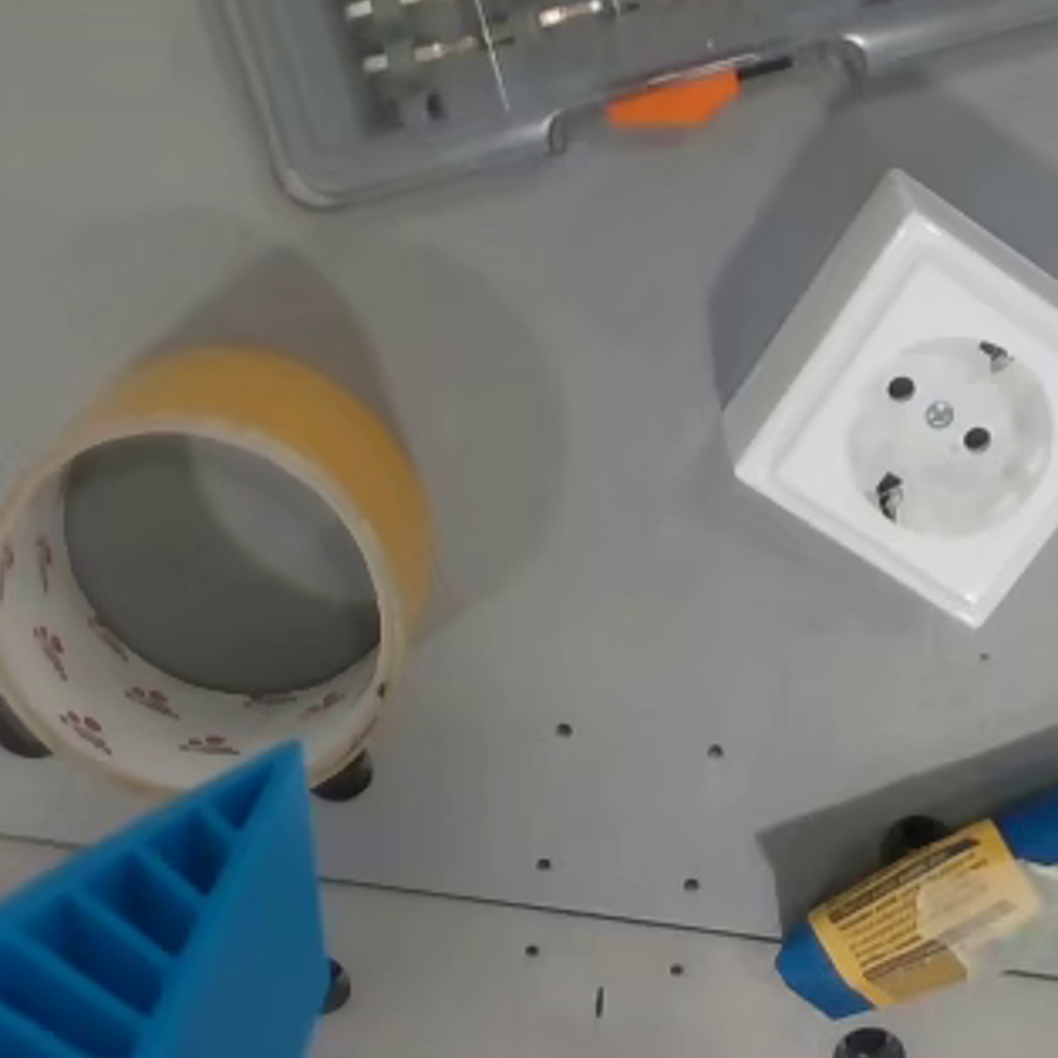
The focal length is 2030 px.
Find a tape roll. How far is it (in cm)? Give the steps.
Pixel: (99, 702)
Edges: (111, 773), (311, 372)
Size in the image = √((311 − 111)² + (773 − 372)²) = 448 px
True size ≈ 9.3 cm
Depth = focal length × true size ÷ size in the image = 2030 × 9.3 ÷ 448 = 42.1 cm
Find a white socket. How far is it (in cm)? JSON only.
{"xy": [938, 399], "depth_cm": 40.8}
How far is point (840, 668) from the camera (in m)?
0.470
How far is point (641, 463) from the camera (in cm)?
44.7
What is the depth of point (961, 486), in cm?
41.2
